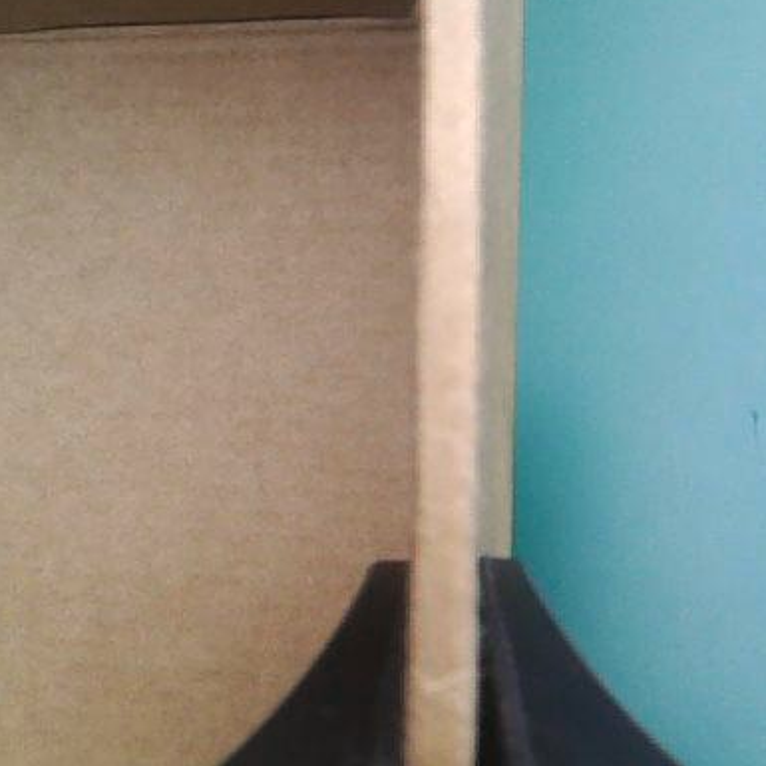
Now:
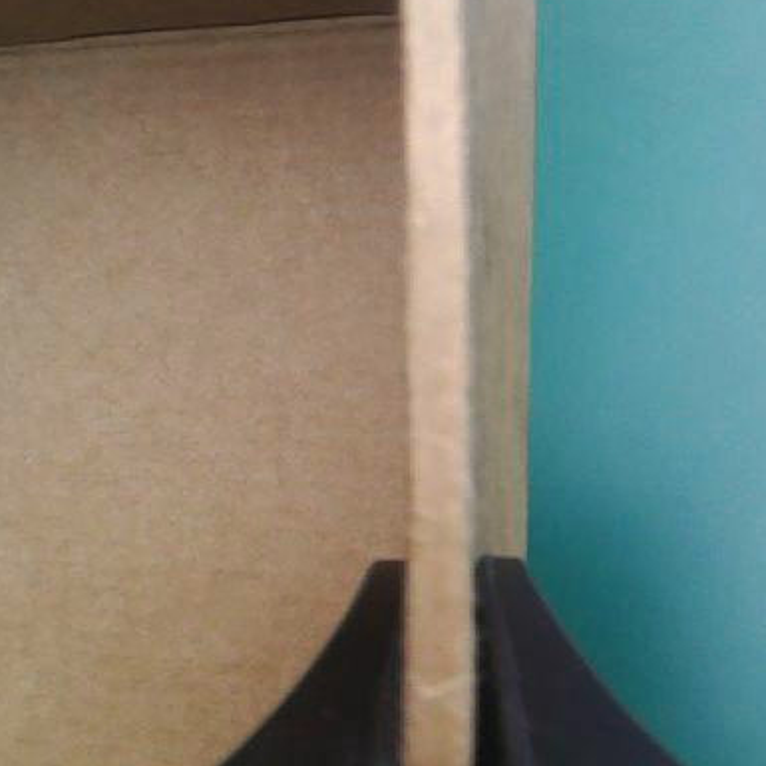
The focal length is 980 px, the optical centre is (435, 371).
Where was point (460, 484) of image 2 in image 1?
moved
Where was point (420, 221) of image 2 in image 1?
moved
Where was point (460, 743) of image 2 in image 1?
moved
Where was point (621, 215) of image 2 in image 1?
[539, 86]
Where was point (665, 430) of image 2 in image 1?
[558, 328]
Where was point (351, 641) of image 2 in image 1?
on the gripper
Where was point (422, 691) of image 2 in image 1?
moved
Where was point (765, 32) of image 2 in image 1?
out of view
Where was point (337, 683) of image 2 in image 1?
on the gripper
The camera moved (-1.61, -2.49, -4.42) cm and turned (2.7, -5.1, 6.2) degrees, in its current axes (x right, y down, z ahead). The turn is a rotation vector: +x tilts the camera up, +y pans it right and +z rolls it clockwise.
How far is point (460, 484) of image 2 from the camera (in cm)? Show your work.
In image 1: it moved, so can't triangulate
Estimated depth ~ 8.5 cm
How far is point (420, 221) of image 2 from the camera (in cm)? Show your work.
In image 1: it moved, so can't triangulate
Estimated depth ~ 8.4 cm
